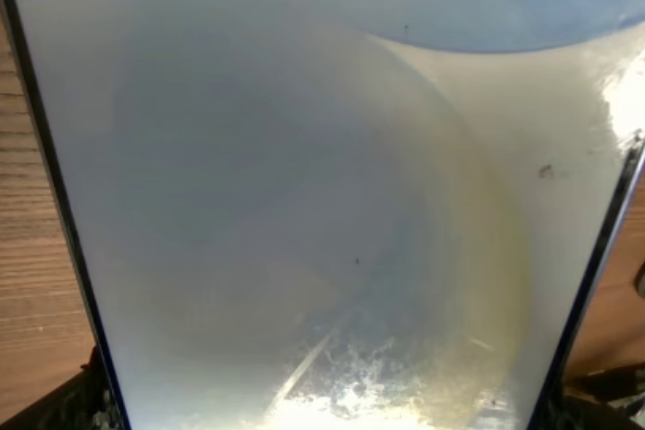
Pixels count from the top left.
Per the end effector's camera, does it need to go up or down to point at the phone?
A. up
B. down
A

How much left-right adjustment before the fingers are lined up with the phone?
right: 3 mm

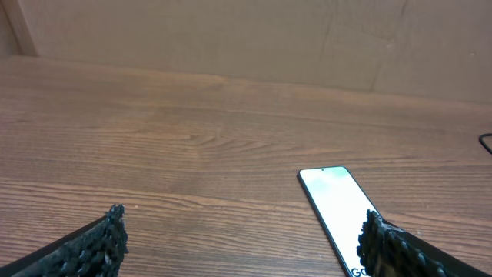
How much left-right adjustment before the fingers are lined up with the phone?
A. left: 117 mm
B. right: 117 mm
B

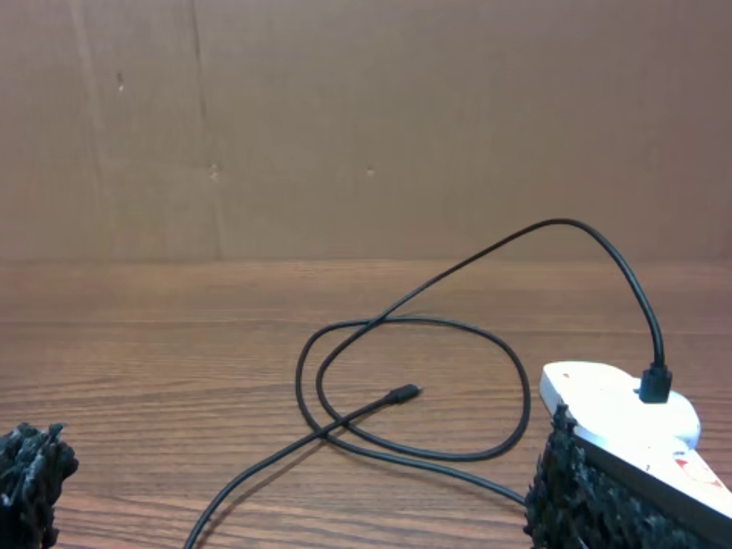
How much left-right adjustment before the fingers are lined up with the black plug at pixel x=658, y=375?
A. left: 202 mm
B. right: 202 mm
B

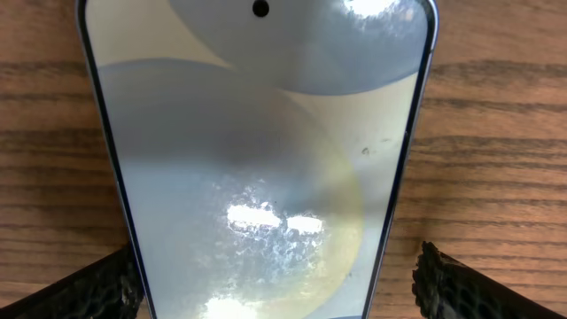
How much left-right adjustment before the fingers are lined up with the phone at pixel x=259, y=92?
left: 5 mm

